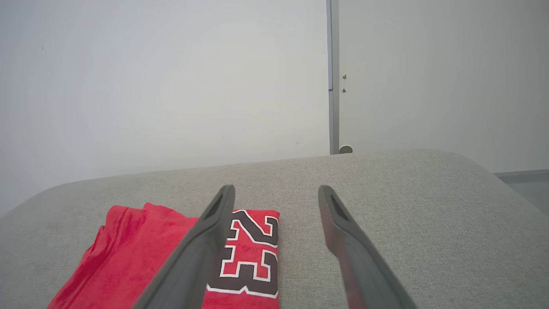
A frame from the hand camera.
Find the distance between the garment at column 137, row 252 and the camera. Use inches. Return JSON. -> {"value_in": 9.0}
What distance is the surface at column 100, row 53 from the camera at in inches? Return JSON. -> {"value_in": 22.4}
How far is the surface at column 279, row 83 from me, looking through this camera in inches? Return JSON. -> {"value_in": 22.6}
